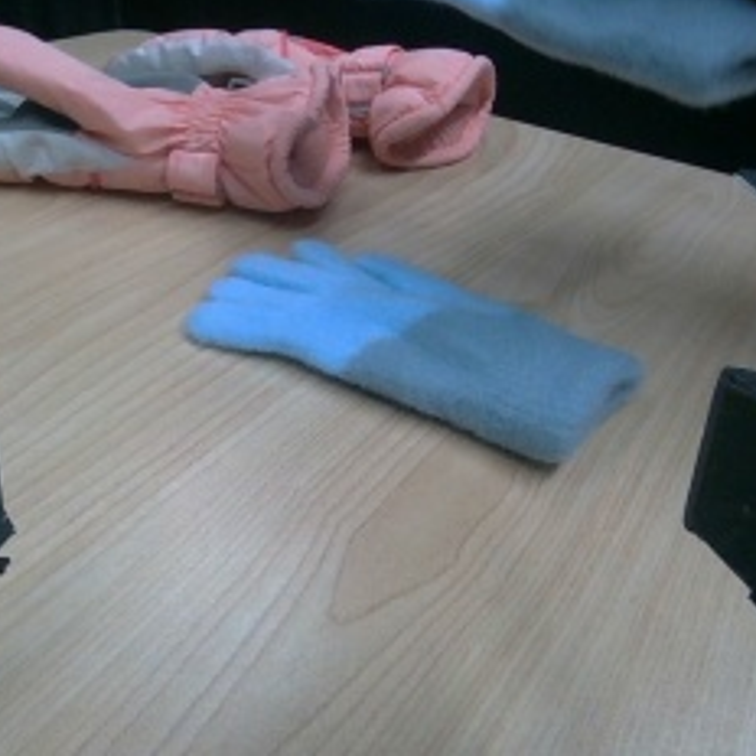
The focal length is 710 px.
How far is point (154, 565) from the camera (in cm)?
15.7
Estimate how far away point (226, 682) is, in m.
0.14
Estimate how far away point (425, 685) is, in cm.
13.7
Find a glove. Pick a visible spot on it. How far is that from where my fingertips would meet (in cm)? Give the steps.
Where the fingertips would meet: pixel (337, 412), depth ~ 11.4 cm
Glove: pixel (376, 324), depth ~ 22.1 cm
Forward = object depth - fingertip depth = 22.1 - 11.4 = 10.7 cm
Right of the fingertips ~ 2.1 cm
Down from the fingertips ~ -2.0 cm
Total distance = sqrt(forward**2 + right**2 + down**2) = sqrt(10.7**2 + 2.1**2 + (-2.0)**2) = 11.1 cm
